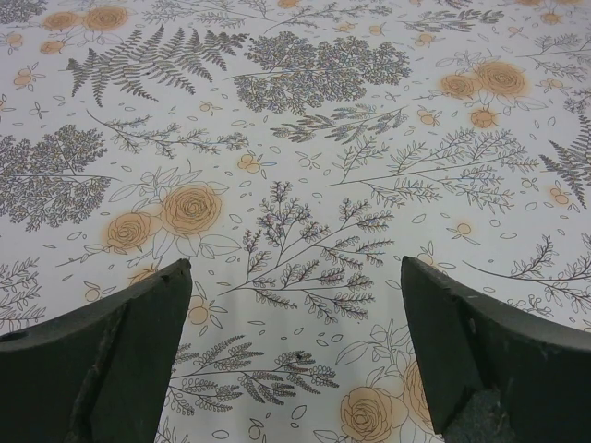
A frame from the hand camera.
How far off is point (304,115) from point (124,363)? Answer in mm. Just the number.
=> 229
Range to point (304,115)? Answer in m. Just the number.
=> 0.281
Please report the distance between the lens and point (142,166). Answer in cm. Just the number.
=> 25.3
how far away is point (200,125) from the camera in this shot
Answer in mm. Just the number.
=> 274
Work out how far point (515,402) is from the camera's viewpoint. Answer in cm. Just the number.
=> 7.2
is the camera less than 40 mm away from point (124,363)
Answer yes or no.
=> no
